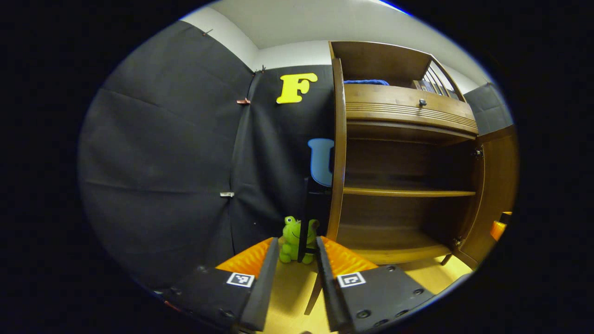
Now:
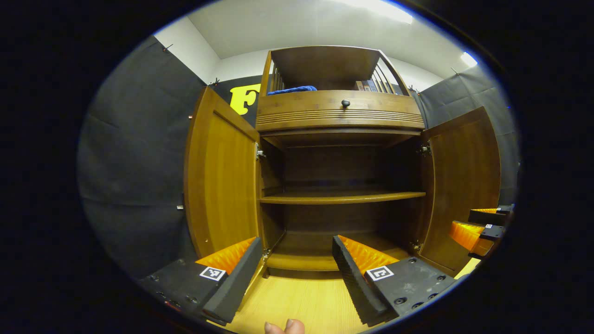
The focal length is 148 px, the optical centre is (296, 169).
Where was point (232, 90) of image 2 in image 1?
[282, 77]
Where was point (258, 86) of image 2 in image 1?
[311, 75]
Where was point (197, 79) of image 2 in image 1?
[243, 65]
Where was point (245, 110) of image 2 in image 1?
[299, 98]
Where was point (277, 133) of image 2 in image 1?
[359, 122]
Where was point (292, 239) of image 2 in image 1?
[345, 232]
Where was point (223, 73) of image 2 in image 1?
[266, 62]
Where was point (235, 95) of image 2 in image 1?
[287, 82]
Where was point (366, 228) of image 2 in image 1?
[412, 225]
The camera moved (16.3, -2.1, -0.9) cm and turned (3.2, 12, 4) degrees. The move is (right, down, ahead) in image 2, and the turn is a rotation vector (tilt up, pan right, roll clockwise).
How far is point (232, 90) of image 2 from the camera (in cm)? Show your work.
Match in image 1: (282, 77)
Lens distortion: too large to triangulate
Estimated depth ≈ 102.3 cm
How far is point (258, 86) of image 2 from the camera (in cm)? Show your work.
Match in image 1: (311, 75)
Lens distortion: too large to triangulate
Estimated depth ≈ 101.9 cm
